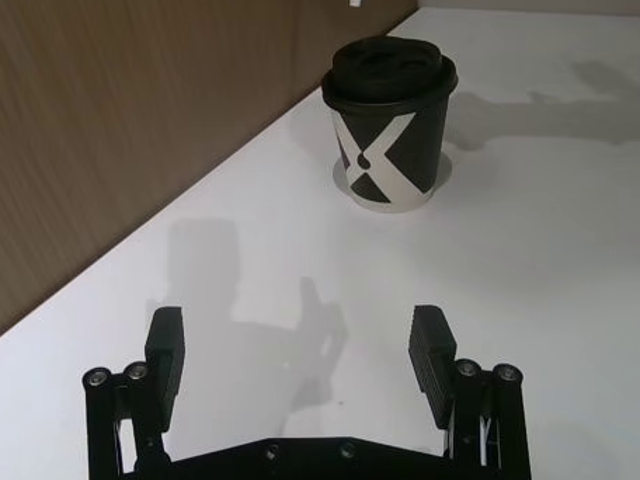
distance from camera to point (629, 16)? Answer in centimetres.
Approximately 66.3cm.

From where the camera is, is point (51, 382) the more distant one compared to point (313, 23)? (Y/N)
N.

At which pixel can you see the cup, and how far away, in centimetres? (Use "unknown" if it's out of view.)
(389, 127), 35.7cm

